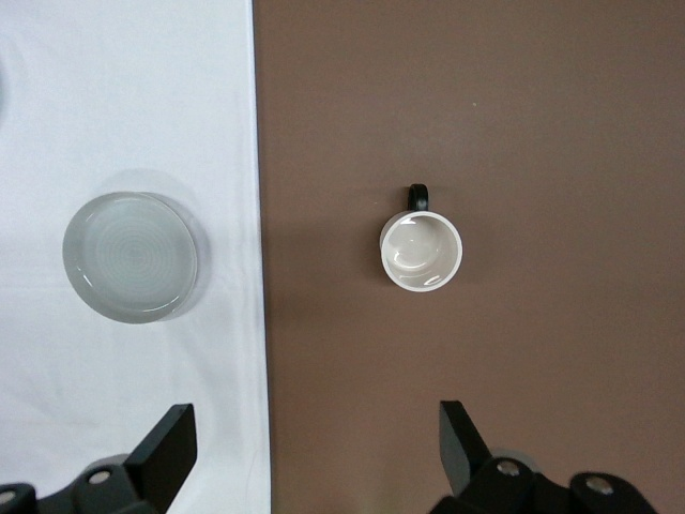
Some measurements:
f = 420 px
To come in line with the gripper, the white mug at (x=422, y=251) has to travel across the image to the left.
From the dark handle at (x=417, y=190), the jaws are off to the left as seen in the photo.
